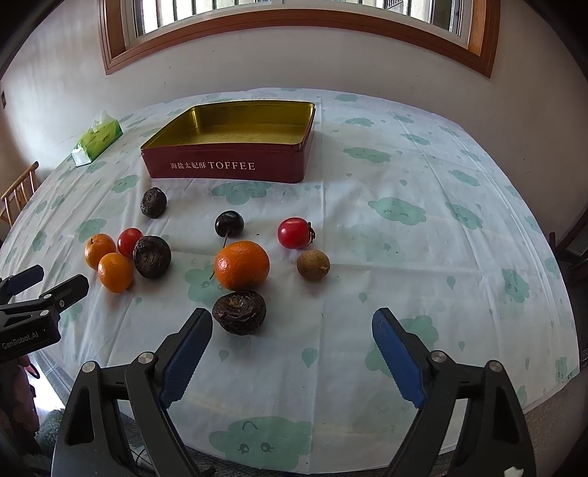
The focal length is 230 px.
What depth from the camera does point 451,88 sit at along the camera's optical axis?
0.490 metres

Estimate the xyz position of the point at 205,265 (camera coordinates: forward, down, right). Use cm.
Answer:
(19.3, 1.5, -7.9)

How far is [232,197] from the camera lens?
0.247 m

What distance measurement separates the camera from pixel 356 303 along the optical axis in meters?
0.172

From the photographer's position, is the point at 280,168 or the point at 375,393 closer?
the point at 375,393

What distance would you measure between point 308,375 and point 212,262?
4.94 inches

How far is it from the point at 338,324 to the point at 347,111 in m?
0.465

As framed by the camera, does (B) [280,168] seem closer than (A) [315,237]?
No

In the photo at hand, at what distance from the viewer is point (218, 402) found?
123 mm

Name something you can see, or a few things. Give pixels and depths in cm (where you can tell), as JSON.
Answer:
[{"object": "dark water chestnut", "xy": [239, 312]}, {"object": "cherry", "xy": [229, 224], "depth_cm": 20.0}, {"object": "tabletop", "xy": [423, 257], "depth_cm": 19.9}, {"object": "tomato", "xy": [294, 233], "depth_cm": 19.0}]

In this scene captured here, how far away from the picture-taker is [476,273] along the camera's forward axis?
186 millimetres

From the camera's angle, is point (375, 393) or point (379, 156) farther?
point (379, 156)

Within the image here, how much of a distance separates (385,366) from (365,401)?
30 millimetres

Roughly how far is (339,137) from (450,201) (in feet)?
0.671

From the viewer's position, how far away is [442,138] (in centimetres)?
39.5

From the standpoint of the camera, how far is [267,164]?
243mm

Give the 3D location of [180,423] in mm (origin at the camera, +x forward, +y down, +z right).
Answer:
(110, 123, -79)

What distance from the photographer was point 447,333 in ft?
0.497
